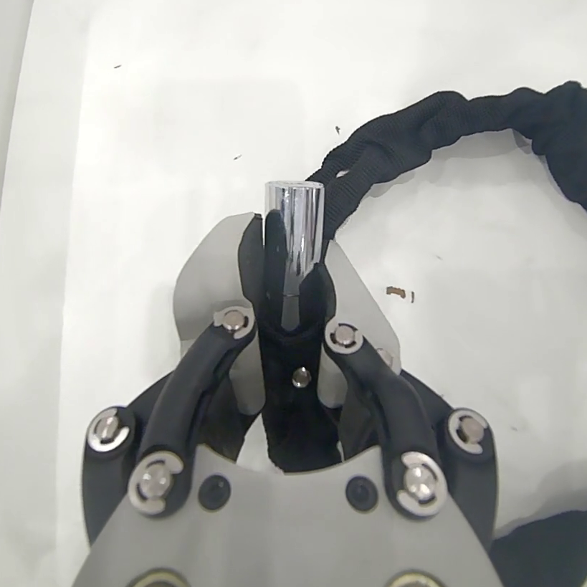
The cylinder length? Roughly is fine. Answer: Looks like 5 cm.
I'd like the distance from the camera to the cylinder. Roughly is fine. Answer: It's about 11 cm away.
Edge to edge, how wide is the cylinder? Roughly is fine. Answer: 2 cm or so.
